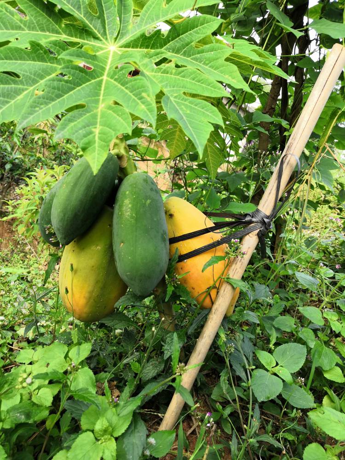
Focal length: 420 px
Please tell me the depth of the ripe yellow papaya at (91,272) as seen from the camera.
[A] 40.7 cm
[B] 83.4 cm
B
Is the papaya fruit at (140,233) more than 20 cm in width?
[A] No
[B] Yes
A
Let's figure out how wide the papaya fruit cluster is.
[A] 76.0 cm
[B] 37.6 cm
B
What's the depth of the papaya fruit at (140,233) in this frame?
[A] 147.3 cm
[B] 74.6 cm
[C] 53.1 cm
[D] 104.8 cm
B
How long is the ripe yellow papaya at (91,272), measured along its longest visible side?
[A] 23.6 cm
[B] 11.5 cm
[C] 5.6 cm
[D] 2.7 cm
A
